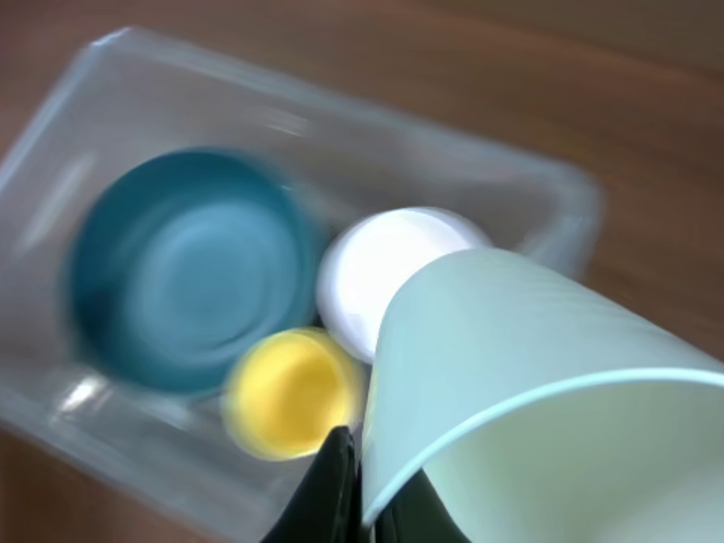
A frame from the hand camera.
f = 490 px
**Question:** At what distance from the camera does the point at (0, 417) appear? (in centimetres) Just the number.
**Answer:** 43.1

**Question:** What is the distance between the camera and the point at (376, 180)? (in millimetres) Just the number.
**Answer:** 409

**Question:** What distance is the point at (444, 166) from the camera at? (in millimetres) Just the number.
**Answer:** 349

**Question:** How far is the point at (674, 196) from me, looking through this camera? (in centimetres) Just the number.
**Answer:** 42.6

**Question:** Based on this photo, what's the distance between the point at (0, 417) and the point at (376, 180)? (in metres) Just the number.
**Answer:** 0.385

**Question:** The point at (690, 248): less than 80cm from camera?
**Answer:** yes

